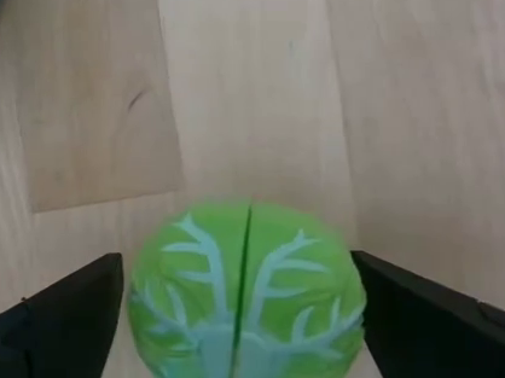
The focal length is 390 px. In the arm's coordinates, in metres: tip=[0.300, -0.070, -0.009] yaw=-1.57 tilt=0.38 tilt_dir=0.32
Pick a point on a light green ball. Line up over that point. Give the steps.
Light green ball: pixel (243, 307)
Where the gripper would land: (234, 267)
Offset right in the image ≈ 0.003 m
Offset up in the image ≈ -0.002 m
Image right, in the arm's axes = (cos(yaw), sin(yaw)) = (cos(-1.57), sin(-1.57)) = (0.001, -1.000)
Image up, in the arm's axes = (-sin(yaw), cos(yaw)) = (1.000, 0.001)
Move = offset right × image right + offset up × image up = 0.003 × (0.001, -1.000) + (-0.002) × (1.000, 0.001) = (-0.002, -0.003) m
New position = tip + move = (0.300, -0.070) + (-0.002, -0.003) = (0.298, -0.073) m
Length of the move = √((-0.002)² + (-0.003)²) = 0.004 m
Lined up to begin with (within 0.02 m)? 0.004 < 0.02, so yes
